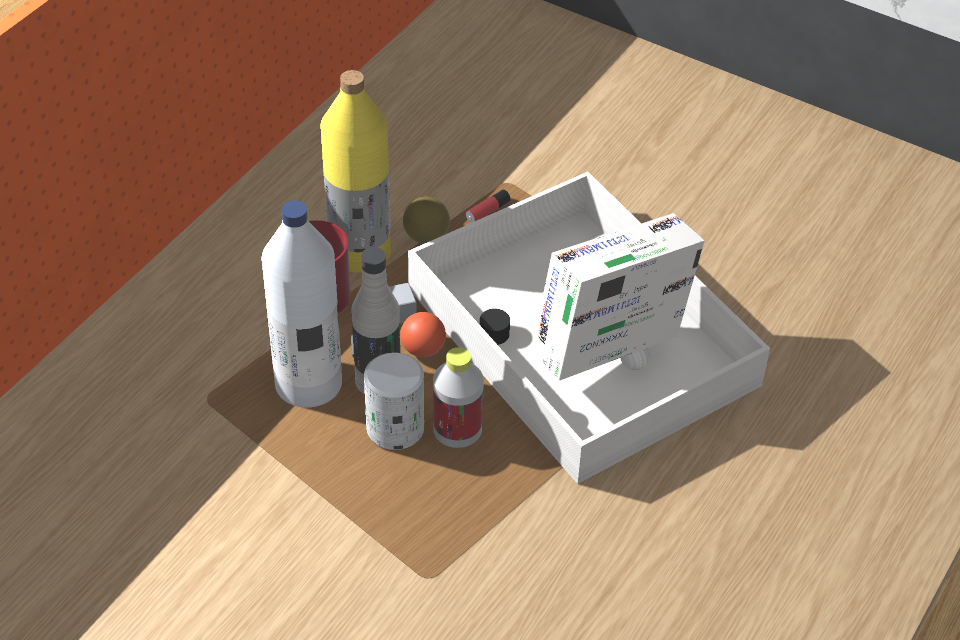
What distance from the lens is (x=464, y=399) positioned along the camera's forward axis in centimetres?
206.0

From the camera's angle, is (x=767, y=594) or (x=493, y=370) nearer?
(x=767, y=594)

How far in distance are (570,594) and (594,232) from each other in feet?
2.018

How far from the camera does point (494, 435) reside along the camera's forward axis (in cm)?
214.3

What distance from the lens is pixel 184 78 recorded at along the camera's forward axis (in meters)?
2.360

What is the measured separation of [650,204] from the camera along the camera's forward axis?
8.022ft

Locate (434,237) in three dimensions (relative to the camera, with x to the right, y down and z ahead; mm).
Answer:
(-64, -116, 2345)

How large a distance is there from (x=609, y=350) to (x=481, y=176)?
17.66 inches

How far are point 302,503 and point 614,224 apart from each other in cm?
62.0

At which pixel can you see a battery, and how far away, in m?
(488, 206), 2.406 m

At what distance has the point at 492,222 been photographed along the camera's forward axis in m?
2.317

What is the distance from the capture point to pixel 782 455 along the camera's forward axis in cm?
213.1

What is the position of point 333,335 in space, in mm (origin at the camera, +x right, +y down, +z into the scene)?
(-184, 19, 2102)

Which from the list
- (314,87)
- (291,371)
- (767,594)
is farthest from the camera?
(314,87)

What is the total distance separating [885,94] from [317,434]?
102.4 cm

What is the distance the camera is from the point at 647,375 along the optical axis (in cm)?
221.4

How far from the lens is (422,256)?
2.276 metres

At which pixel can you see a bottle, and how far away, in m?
[458, 400], 2.060 m
